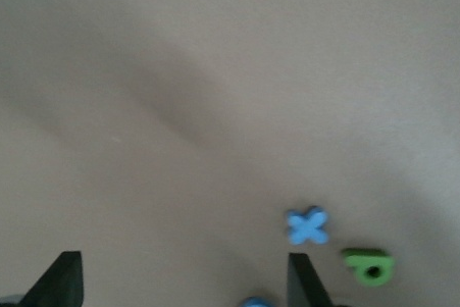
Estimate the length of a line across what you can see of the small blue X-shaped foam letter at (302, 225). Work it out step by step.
True size ≈ 2.2 cm
Opposite edges: (290, 226), (323, 225)
Apparent size = √((323 − 290)² + (226 − 225)²) = 33 px
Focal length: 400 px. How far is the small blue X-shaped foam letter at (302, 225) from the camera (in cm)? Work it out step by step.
Distance from the camera = focal length × true size / apparent size = 400 × 2.2 / 33 = 26.7 cm
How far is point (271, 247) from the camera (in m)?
0.281
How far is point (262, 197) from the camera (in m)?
0.270
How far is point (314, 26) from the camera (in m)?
0.237
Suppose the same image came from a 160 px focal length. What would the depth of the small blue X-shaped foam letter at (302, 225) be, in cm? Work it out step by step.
Distance from the camera = focal length × true size / apparent size = 160 × 2.2 / 33 = 10.7 cm
